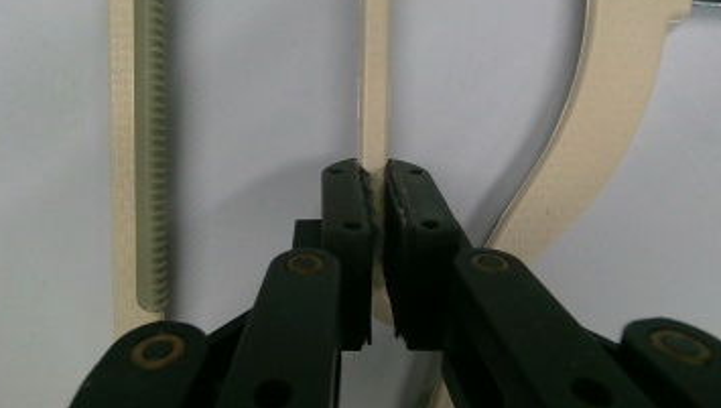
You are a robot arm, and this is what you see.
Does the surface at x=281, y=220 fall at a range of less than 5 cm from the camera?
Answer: no
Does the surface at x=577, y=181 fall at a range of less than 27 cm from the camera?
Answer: yes
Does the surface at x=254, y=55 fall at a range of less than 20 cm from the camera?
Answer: yes
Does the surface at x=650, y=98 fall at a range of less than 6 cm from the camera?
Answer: no
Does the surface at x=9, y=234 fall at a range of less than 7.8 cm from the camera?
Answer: no
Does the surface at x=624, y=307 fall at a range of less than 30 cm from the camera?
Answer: yes
